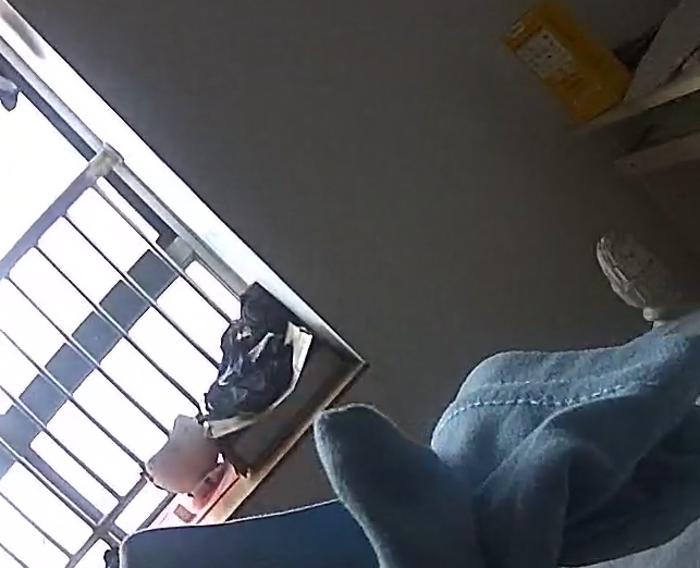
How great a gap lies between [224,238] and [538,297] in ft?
2.293

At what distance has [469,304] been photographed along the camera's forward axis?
173.5 cm

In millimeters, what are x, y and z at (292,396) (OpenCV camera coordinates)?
(-130, 247, 1798)

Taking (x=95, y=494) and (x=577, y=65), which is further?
(x=95, y=494)

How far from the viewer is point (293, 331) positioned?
1.925m

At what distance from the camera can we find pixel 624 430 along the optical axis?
9.7cm

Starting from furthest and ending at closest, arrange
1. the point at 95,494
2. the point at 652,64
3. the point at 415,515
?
1. the point at 95,494
2. the point at 652,64
3. the point at 415,515

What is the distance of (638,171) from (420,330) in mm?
603

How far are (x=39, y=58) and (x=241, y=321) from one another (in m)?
0.848

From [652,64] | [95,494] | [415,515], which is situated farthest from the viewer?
[95,494]

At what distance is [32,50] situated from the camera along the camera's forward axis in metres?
1.791

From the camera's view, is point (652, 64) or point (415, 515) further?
point (652, 64)

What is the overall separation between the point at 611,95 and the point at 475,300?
1.720ft

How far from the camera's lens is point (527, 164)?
5.764ft

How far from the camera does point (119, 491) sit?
7.528 ft

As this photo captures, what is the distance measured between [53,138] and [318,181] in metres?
1.027

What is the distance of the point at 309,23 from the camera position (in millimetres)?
1698

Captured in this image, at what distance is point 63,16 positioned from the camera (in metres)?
1.616

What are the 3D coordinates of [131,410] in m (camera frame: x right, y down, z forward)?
(-0.646, 0.359, 2.319)

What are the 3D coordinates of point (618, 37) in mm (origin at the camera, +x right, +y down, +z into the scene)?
(603, -579, 1755)

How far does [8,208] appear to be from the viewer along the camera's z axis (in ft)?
7.376

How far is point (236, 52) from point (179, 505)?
1.155m
